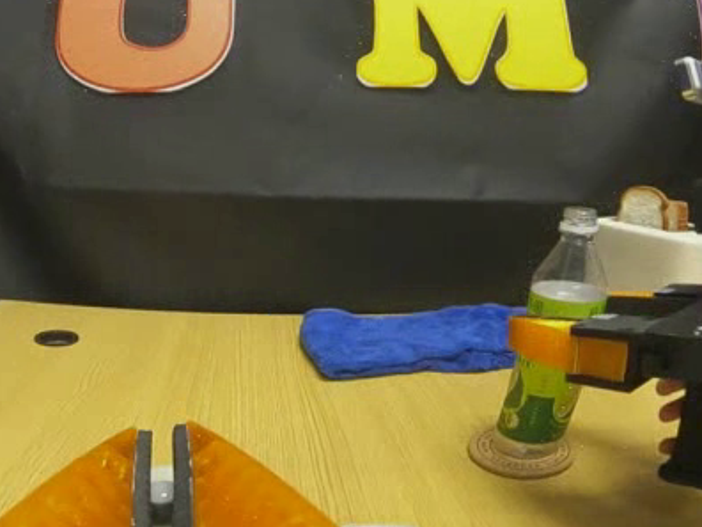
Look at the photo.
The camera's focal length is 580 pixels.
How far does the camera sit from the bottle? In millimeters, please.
roughly 383 mm

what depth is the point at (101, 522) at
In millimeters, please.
roughly 100 mm

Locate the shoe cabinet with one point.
shoe cabinet not visible

